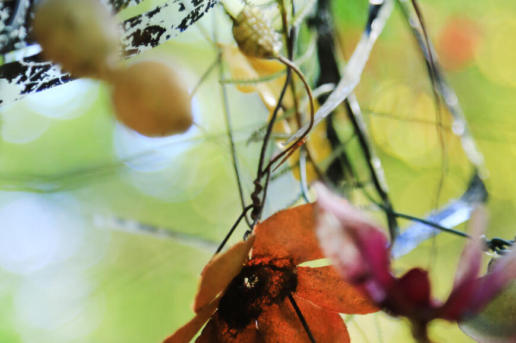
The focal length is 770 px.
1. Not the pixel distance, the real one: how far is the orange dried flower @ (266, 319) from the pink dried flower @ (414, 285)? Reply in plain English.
About 42 millimetres.
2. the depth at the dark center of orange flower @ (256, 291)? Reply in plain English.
It's 136 millimetres away.
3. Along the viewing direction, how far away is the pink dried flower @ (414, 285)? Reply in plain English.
Approximately 105 millimetres.
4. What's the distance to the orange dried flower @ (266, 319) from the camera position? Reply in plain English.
About 139 millimetres.
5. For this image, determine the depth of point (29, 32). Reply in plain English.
Approximately 113 millimetres.
